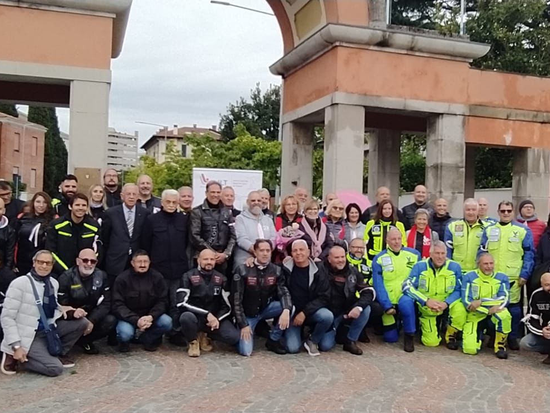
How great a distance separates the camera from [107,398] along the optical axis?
610cm

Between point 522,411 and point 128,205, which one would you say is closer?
point 522,411

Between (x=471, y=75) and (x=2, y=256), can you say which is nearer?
(x=2, y=256)

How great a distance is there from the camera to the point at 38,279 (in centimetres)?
717

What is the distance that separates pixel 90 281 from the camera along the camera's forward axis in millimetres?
7633

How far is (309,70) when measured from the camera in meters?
13.4

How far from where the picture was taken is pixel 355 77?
1214cm

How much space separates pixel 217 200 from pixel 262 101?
128 feet

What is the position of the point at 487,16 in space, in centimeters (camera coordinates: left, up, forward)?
(-675, 604, 2215)

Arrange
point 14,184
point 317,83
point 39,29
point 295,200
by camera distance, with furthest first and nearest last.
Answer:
point 14,184 > point 317,83 > point 39,29 > point 295,200

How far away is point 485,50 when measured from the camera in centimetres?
1304

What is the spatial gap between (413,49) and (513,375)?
6.96m

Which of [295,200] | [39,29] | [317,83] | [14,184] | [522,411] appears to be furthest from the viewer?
[14,184]

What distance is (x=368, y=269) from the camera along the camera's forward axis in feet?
28.3

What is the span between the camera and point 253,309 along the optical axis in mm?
8051

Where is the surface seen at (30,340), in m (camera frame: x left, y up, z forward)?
(2.36, -1.30, 6.99)

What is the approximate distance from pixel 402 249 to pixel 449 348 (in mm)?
1323

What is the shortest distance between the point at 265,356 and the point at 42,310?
2.41 m

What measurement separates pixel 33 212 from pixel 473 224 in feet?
17.3

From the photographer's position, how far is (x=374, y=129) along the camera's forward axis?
17.4 m

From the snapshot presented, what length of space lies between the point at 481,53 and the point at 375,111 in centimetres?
229

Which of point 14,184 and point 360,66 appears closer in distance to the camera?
point 360,66

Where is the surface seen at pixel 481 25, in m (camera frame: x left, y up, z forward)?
(-6.64, 5.82, 22.39)
